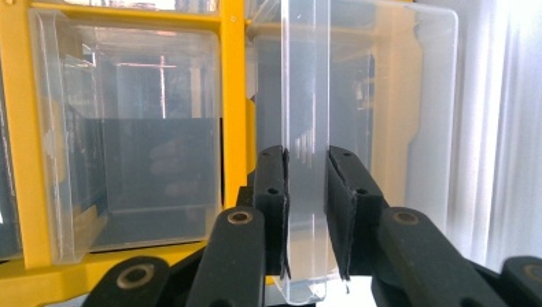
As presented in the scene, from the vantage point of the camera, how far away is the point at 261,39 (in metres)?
0.166

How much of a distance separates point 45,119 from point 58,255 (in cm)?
6.4

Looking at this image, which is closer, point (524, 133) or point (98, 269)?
point (524, 133)

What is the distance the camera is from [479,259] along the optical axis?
0.148m

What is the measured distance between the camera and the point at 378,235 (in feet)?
0.229

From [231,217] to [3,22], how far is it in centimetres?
13.6

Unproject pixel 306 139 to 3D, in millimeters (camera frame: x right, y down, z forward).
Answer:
(10, -4, 84)

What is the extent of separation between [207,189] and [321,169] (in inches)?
3.77

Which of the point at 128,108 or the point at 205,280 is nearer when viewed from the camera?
the point at 205,280

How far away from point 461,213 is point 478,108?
55mm

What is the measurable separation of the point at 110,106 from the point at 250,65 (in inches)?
3.01

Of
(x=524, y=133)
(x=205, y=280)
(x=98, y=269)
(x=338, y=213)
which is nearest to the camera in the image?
(x=205, y=280)

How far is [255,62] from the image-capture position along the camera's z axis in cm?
17.0

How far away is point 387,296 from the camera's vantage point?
2.58 inches

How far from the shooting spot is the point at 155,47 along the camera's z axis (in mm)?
151

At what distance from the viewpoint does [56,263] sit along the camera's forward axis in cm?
14.1

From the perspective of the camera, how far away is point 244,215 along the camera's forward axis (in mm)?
71

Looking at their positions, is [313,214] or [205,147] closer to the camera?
[313,214]

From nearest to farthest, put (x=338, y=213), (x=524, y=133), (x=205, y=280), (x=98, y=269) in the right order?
(x=205, y=280) < (x=338, y=213) < (x=524, y=133) < (x=98, y=269)

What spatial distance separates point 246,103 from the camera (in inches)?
6.27

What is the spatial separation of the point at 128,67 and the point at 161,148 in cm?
4.4

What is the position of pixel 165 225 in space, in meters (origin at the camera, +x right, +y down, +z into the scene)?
(-0.058, 0.040, 0.164)

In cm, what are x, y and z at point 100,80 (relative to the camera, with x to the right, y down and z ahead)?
(-8.5, -3.7, 14.9)
